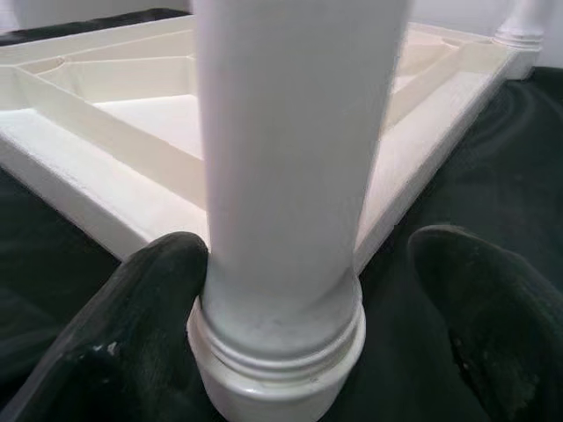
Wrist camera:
For the point at 154,360 versus the point at 509,233, closer to the camera is the point at 154,360.
Out of the point at 205,361 and the point at 205,89, closest to the camera is the point at 205,89.
A string stretched from the point at 205,361 to the point at 552,199 would measure 249 millimeters.
From the lens, the point at 552,199 is about 233 millimeters away.
The distance between the camera and the point at 201,280 comes out to 84 millimeters.
The depth of the point at 166,299 is 69 millimeters.
Measured point to point, the point at 509,233 and the point at 166,299 are 201 millimeters apart.
